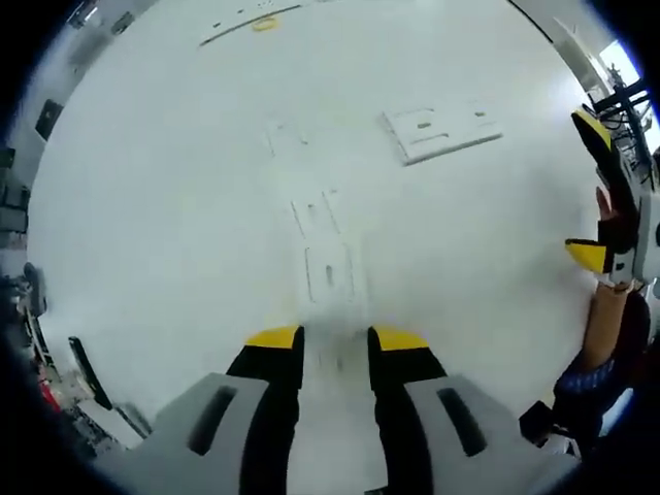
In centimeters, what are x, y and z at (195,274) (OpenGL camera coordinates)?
(-9.2, -2.1, -12.0)

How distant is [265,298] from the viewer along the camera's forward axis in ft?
0.391

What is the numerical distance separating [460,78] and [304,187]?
167 mm

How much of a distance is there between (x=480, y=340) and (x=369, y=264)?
0.323 ft

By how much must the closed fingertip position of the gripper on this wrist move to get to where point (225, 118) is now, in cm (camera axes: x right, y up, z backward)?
(-7.8, 14.2, -0.1)

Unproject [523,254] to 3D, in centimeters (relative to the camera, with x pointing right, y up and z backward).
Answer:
(13.9, -0.8, -11.8)

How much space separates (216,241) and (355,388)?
0.127m

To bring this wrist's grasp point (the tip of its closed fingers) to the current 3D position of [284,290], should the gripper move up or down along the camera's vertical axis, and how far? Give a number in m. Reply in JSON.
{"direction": "up", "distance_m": 0.024}

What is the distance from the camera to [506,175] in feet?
0.395

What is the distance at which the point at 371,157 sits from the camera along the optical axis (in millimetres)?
122

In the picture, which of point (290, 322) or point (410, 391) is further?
point (290, 322)

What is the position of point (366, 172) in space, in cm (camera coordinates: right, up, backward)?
(1.8, 4.1, -12.2)

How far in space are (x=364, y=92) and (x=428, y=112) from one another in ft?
0.154

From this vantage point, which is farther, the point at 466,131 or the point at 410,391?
the point at 466,131

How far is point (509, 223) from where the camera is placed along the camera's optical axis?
119mm

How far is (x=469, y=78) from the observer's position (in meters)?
0.125

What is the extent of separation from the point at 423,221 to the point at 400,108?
7.9cm

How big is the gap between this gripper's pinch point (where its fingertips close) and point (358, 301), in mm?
24

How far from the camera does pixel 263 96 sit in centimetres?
12.5

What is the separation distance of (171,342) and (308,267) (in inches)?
5.01

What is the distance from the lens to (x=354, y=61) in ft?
0.414

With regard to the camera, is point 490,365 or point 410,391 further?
point 490,365

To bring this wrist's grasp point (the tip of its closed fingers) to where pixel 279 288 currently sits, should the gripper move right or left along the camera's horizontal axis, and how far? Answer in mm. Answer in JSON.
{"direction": "left", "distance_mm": 29}

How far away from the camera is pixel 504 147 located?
0.121 metres

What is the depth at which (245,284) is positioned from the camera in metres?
0.120
